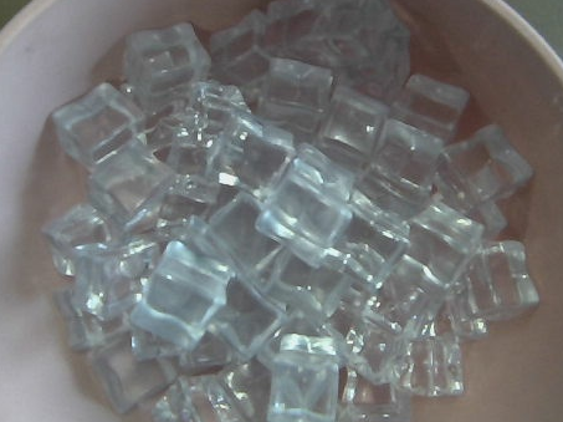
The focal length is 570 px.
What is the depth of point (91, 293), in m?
0.196
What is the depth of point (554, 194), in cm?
18.3
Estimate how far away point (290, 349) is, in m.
0.191
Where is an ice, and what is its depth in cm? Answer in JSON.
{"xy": [101, 120], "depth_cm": 20.3}
